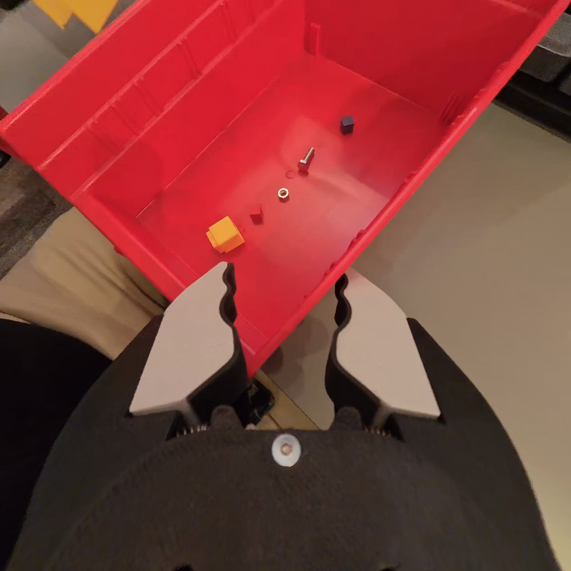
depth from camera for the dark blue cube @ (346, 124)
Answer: Estimated at 217 mm.
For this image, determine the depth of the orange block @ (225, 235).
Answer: Approximately 200 mm.
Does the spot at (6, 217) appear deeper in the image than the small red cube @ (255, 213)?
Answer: Yes.
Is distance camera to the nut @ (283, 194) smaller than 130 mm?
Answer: No.
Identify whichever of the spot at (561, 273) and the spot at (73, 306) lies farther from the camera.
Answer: It would be the spot at (73, 306).
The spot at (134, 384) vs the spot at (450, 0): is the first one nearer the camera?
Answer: Yes.
